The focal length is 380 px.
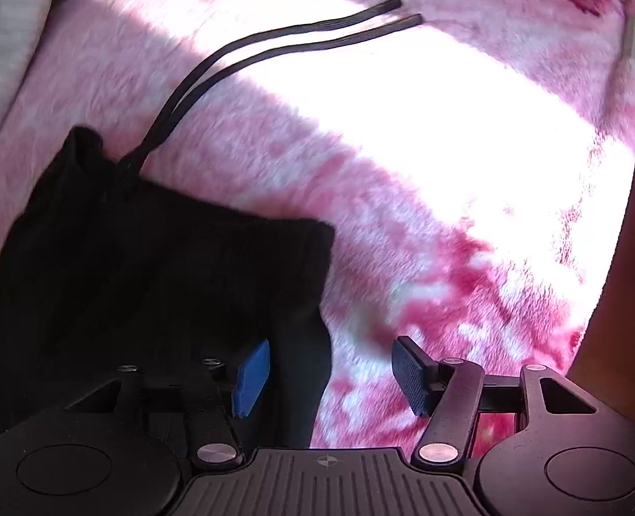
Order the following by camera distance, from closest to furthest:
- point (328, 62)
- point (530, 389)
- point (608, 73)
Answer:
point (530, 389)
point (608, 73)
point (328, 62)

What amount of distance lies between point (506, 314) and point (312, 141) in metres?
0.140

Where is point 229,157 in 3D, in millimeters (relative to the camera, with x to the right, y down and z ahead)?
(-56, -64, 231)

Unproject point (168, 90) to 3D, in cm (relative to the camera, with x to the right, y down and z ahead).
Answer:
(-12.6, -14.1, 28.0)

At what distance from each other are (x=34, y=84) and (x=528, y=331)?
0.693 metres

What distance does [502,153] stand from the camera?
0.165 metres

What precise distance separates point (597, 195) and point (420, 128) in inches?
3.90

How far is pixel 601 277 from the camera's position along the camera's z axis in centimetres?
14.1

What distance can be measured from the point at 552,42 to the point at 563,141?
7.0 centimetres

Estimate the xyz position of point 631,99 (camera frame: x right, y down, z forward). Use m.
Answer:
(0.178, -0.090, 0.146)

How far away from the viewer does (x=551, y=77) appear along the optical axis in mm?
161

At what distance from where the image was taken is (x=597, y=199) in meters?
0.145

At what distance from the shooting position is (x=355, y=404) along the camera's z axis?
0.164 m

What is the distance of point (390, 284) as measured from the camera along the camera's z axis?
17.5 centimetres

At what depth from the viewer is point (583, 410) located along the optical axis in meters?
0.064

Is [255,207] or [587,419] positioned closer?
[587,419]

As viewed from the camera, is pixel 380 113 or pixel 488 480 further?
pixel 380 113

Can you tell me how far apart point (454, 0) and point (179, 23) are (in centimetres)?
26.2

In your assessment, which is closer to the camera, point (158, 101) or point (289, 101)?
point (289, 101)

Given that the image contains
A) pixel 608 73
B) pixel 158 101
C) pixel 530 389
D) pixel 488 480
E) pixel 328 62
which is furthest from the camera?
pixel 158 101

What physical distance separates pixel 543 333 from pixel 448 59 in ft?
0.515

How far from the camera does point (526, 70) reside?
6.56 inches

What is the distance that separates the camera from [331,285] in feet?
0.584
